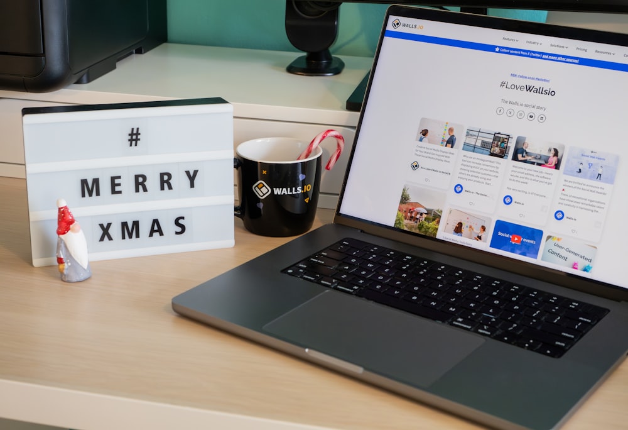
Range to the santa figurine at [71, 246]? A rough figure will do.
It's 0.93 m away.
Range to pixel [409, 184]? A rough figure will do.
It's 1.00 m away.
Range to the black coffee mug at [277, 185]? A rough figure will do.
It's 1.01 m away.
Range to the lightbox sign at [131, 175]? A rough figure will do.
It's 0.97 m away.
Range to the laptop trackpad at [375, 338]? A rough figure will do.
It's 0.83 m away.
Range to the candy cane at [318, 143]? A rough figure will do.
It's 1.04 m away.
